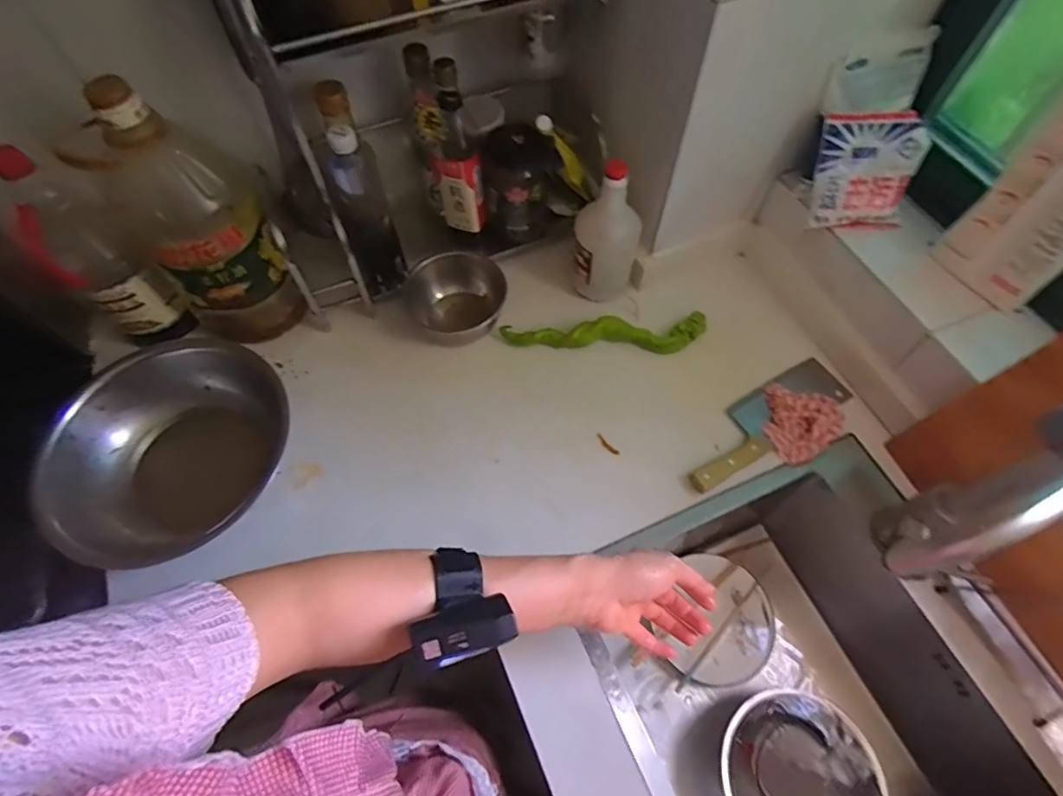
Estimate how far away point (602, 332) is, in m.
0.754
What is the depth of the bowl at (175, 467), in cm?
66.7
